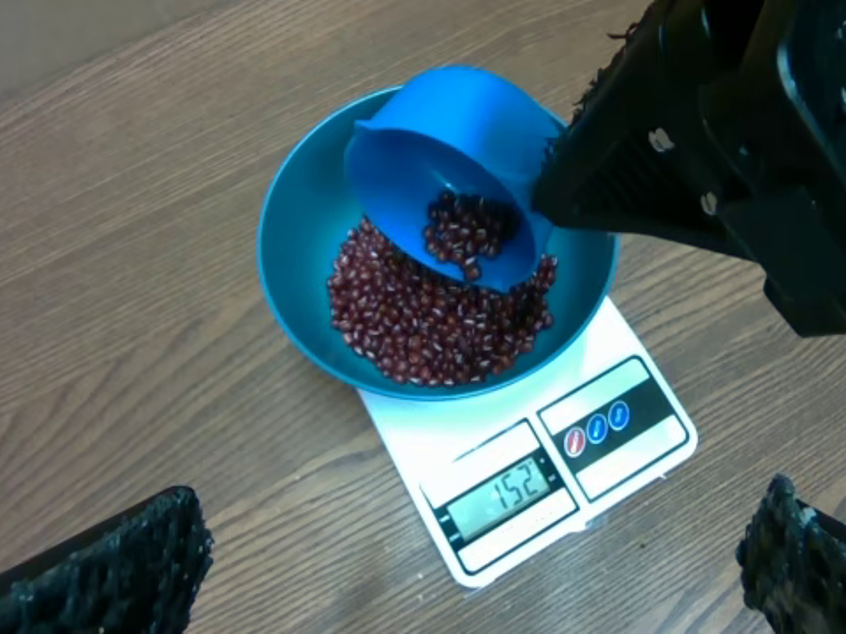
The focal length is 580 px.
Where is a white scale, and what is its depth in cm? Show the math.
Pixel: (522, 457)
Opposite edges: (410, 494), (657, 371)
Size in pixels = sqrt((657 - 410)^2 + (494 - 371)^2) = 276 px
True size ≈ 15.2 cm
Distance from the camera = focal length * true size / size in pixels = 580 * 15.2 / 276 = 31.9 cm
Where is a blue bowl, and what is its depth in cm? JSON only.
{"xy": [311, 213], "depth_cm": 30.0}
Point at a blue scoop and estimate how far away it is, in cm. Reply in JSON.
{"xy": [459, 134], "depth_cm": 18.5}
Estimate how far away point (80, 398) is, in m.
0.34
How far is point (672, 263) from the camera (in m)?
0.37
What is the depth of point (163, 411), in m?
0.34
